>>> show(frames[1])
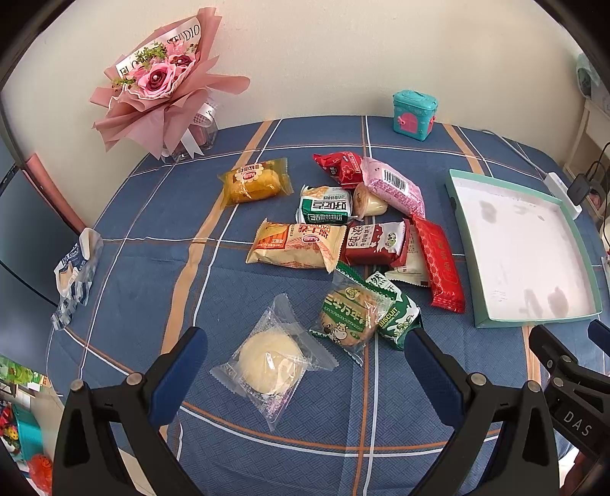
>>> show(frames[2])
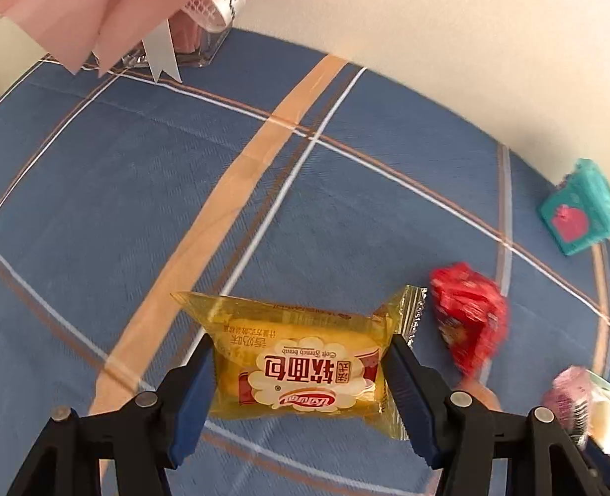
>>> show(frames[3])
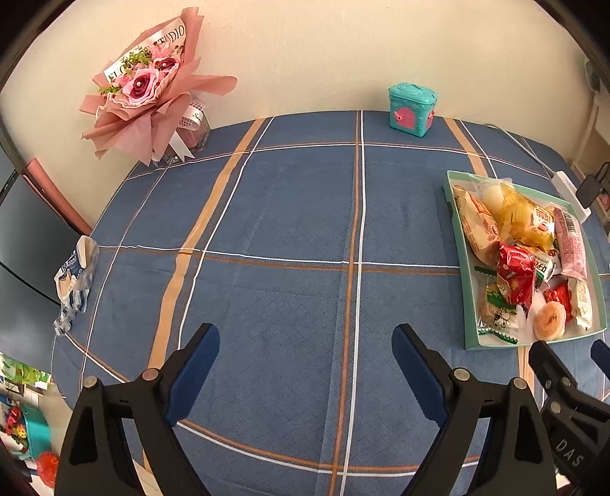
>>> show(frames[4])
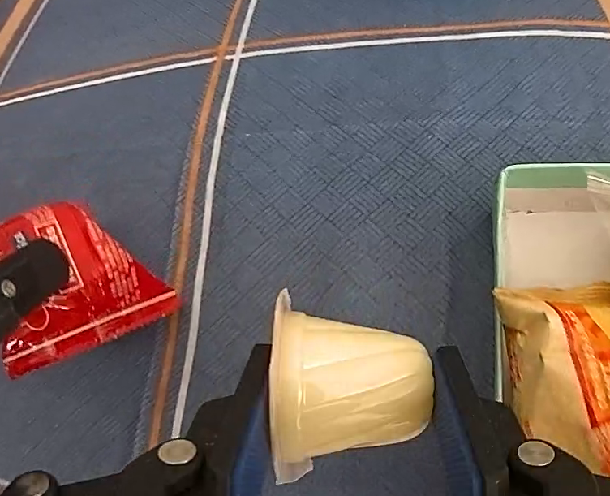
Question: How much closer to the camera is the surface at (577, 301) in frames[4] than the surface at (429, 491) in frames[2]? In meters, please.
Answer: 0.020

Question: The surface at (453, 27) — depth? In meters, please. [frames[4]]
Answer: 0.219

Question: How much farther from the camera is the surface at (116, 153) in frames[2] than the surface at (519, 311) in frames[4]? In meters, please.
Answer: 0.084

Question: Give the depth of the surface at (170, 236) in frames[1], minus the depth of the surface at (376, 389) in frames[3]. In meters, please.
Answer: 0.144

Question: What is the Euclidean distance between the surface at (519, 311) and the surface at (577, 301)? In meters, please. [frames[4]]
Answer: 0.022

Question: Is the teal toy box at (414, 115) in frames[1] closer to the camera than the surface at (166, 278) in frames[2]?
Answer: No.

